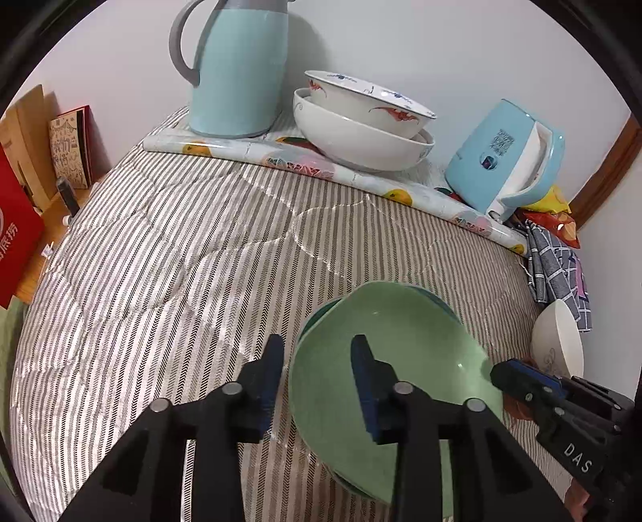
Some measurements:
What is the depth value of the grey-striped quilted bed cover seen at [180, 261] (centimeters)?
about 17.7 cm
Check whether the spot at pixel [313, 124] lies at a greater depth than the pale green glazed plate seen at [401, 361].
yep
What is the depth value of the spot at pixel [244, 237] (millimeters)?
about 203 mm
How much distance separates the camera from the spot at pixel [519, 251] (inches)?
about 12.2 in
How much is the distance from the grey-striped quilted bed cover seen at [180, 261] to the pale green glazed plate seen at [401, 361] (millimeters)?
about 186 mm
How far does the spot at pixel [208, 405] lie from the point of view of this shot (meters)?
about 0.065 m
